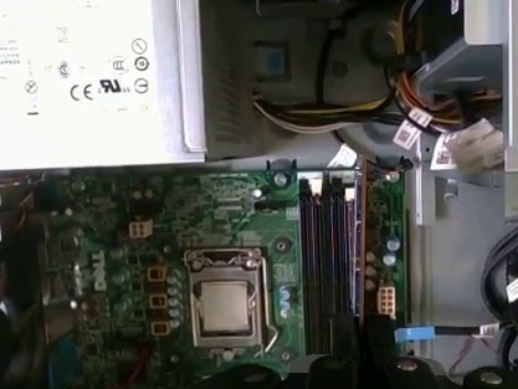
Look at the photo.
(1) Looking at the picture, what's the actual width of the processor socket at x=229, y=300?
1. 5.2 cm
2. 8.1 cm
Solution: 1
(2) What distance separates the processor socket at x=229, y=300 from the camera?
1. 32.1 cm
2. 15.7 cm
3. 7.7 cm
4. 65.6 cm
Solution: 1
